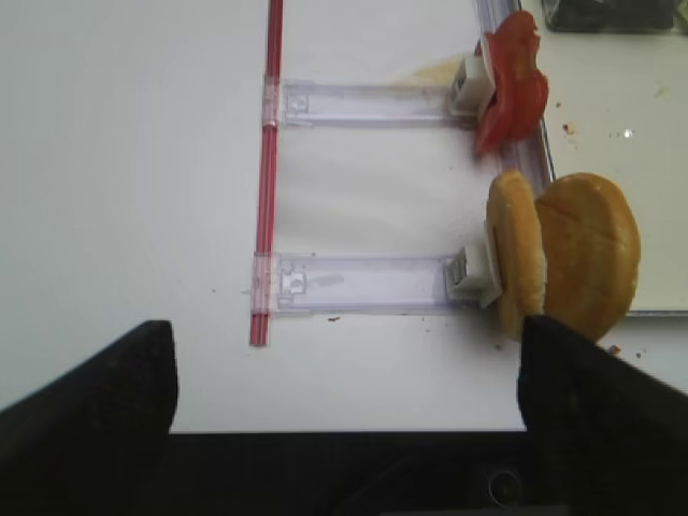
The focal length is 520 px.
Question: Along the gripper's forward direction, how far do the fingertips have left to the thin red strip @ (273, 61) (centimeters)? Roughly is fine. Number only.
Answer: 31

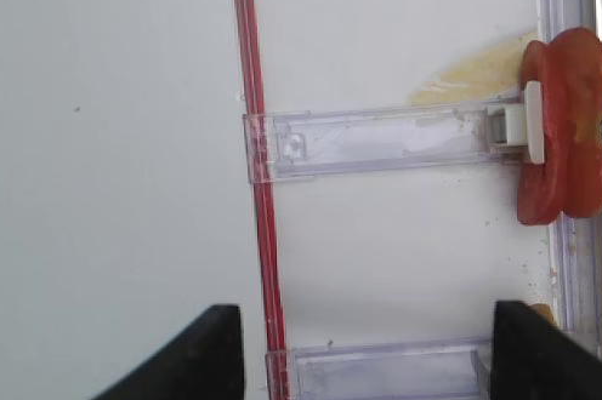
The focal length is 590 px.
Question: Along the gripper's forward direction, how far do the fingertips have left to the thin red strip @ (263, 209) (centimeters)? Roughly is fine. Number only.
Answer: 21

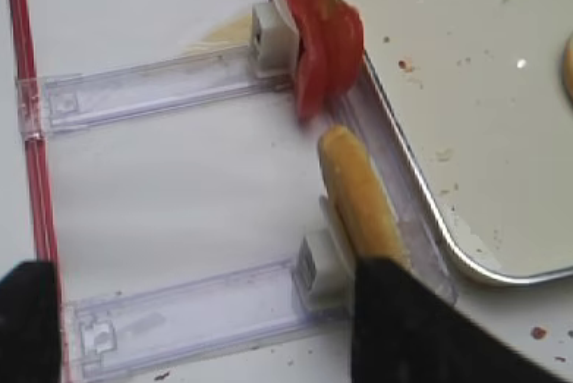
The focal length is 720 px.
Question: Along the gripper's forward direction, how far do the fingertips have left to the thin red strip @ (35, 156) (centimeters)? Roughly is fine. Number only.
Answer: 25

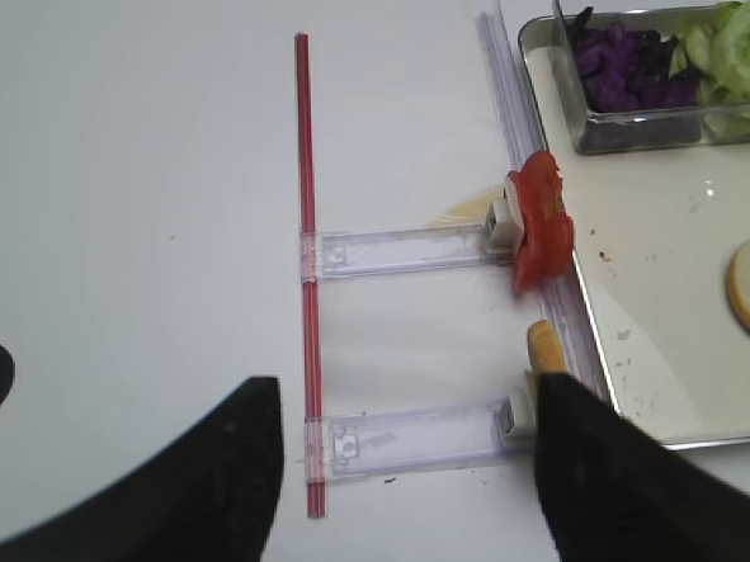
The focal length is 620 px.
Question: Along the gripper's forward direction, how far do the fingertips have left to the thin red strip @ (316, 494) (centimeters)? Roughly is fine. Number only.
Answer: 20

